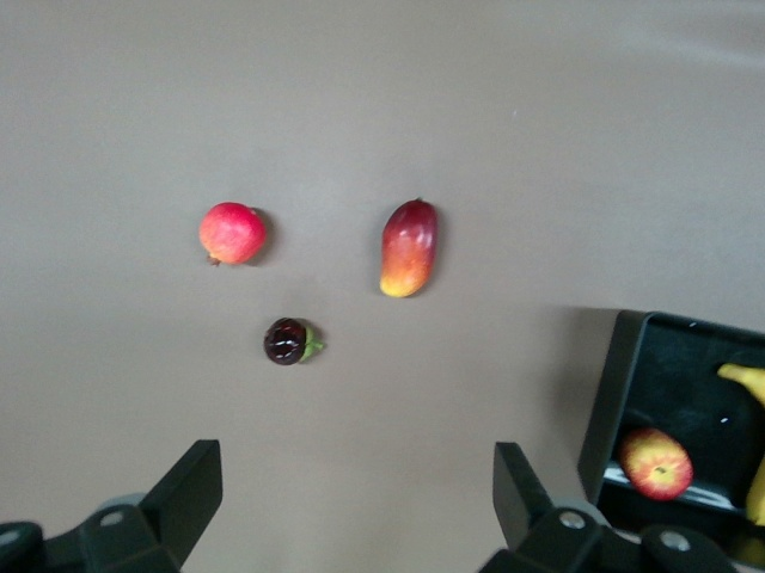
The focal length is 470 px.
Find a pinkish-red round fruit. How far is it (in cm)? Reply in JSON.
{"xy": [232, 232], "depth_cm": 57.4}
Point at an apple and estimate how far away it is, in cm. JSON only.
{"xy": [654, 460], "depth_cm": 51.7}
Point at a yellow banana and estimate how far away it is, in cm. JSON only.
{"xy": [747, 375], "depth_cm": 53.1}
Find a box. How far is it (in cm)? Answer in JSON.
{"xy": [660, 381], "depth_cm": 57.1}
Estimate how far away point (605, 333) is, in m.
0.576
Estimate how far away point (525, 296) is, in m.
0.586
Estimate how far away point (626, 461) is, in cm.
53.3
